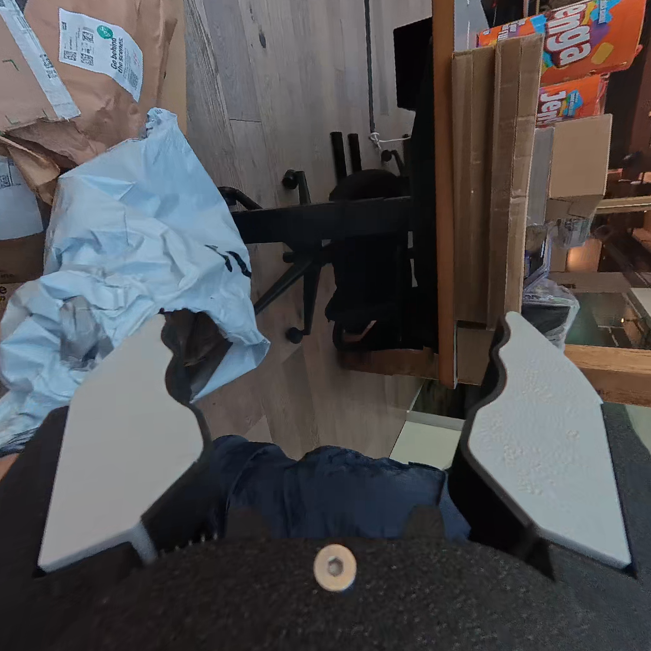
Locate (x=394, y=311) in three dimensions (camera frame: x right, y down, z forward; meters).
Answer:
(0.182, -0.036, 0.885)

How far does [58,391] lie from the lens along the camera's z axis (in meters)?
0.35

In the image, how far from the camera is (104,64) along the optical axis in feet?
2.15

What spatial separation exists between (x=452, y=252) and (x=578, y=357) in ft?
3.88

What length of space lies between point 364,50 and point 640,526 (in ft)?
8.16

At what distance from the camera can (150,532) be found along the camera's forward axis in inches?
2.39

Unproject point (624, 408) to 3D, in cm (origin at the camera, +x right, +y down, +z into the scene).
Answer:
(261.4, 71.3, 291.6)

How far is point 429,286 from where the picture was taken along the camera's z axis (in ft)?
2.42

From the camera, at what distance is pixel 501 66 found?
484 mm

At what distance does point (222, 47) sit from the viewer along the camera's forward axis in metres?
1.10

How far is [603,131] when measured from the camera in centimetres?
55.8

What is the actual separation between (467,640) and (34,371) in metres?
0.42

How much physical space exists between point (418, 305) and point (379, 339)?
0.21 metres

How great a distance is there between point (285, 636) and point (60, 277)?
1.324ft

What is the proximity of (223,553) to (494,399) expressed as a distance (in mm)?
64

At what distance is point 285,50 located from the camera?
1.37 m

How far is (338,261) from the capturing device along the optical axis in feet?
3.29

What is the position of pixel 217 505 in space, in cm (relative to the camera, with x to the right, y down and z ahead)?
(-14.0, 24.0, 47.1)
